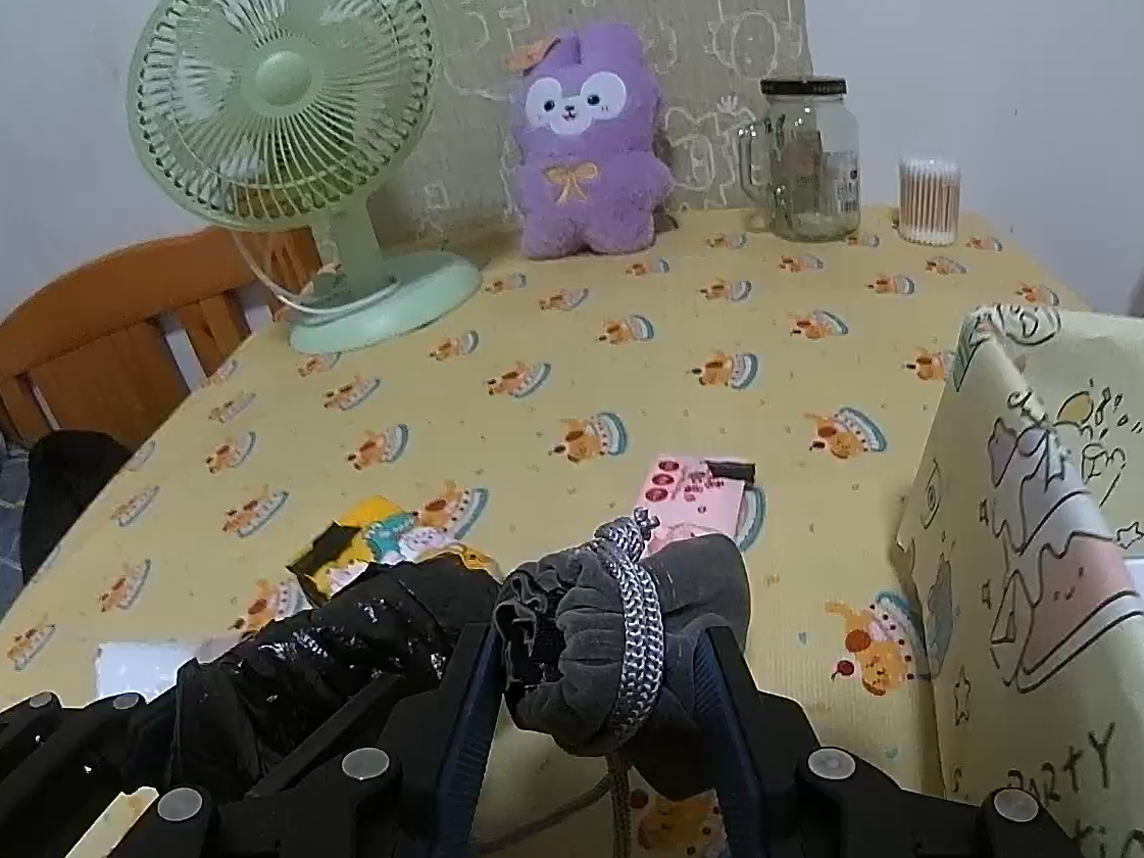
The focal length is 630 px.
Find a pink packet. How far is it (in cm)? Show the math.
Position in the image: (694, 504)
Edges: (644, 507), (744, 487)
Apparent span = √((744 − 644)² + (507 − 487)²) = 102 px
Physical span ≈ 4.0 cm
Depth = focal length × physical span / apparent span = 630 × 4.0 / 102 = 24.7 cm
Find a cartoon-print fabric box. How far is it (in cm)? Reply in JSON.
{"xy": [1086, 439], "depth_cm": 14.2}
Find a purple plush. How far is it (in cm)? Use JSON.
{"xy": [592, 181], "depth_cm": 47.8}
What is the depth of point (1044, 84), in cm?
42.8
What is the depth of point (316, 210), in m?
0.376
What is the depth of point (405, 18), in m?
0.315
